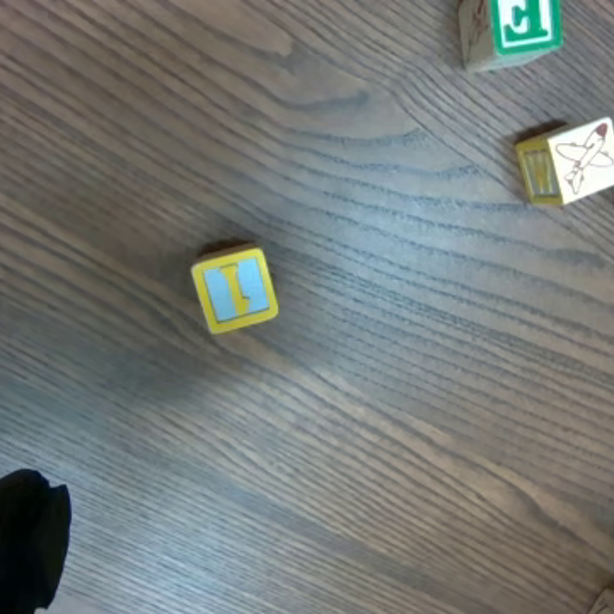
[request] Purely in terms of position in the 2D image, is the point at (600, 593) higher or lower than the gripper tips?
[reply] lower
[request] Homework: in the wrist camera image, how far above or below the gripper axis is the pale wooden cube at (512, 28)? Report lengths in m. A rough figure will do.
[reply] 0.08 meters up
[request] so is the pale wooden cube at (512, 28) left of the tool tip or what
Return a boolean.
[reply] false
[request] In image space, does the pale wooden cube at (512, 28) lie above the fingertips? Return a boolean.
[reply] true
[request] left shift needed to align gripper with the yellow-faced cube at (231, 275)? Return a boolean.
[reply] true
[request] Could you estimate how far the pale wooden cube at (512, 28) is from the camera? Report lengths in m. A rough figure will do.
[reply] 0.22 meters
